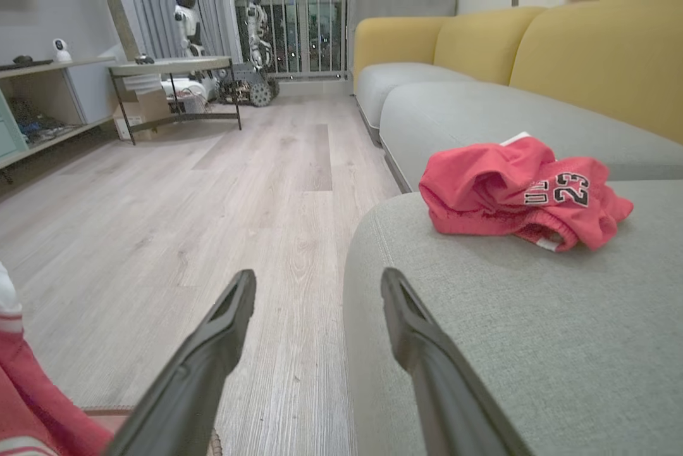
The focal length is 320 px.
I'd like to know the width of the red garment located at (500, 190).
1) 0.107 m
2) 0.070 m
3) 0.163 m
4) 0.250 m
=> 1) 0.107 m
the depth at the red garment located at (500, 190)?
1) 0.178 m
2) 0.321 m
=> 2) 0.321 m
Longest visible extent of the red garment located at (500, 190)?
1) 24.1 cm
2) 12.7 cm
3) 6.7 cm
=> 1) 24.1 cm
